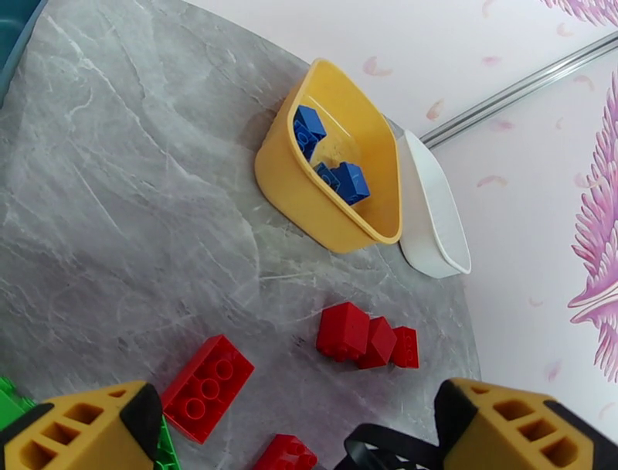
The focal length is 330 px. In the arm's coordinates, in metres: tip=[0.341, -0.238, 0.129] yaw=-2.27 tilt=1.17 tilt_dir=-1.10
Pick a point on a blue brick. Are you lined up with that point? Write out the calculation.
Blue brick: at (352, 189)
Where the gripper would land, going straight down: (176, 398)
Error right in the picture ≈ 0.158 m
Error up in the picture ≈ 0.224 m
Picture right, in the arm's axes = (cos(yaw), sin(yaw)) = (cos(-2.27), sin(-2.27)) = (-0.644, -0.765)
Picture up, in the arm's axes = (-sin(yaw), cos(yaw)) = (0.765, -0.644)
Move = error right × picture right + error up × picture up = 0.158 × (-0.644, -0.765) + 0.224 × (0.765, -0.644) = (0.070, -0.265) m
Goal = tip + move = (0.341, -0.238) + (0.070, -0.265) = (0.411, -0.503) m
Distance to move = √(0.070² + (-0.265)²) = 0.274 m
Lined up (within 0.02 m)? 0.274 ≥ 0.02, so no
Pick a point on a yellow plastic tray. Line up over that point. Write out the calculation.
Yellow plastic tray: at (361, 139)
Where the gripper would land, going straight down: (176, 398)
Error right in the picture ≈ 0.210 m
Error up in the picture ≈ 0.355 m
Picture right, in the arm's axes = (cos(yaw), sin(yaw)) = (cos(-2.27), sin(-2.27)) = (-0.644, -0.765)
Picture up, in the arm's axes = (-sin(yaw), cos(yaw)) = (0.765, -0.644)
Move = error right × picture right + error up × picture up = 0.210 × (-0.644, -0.765) + 0.355 × (0.765, -0.644) = (0.136, -0.389) m
Goal = tip + move = (0.341, -0.238) + (0.136, -0.389) = (0.477, -0.627) m
Distance to move = √(0.136² + (-0.389)²) = 0.412 m
Already lined up (within 0.02 m)? 0.412 ≥ 0.02, so no
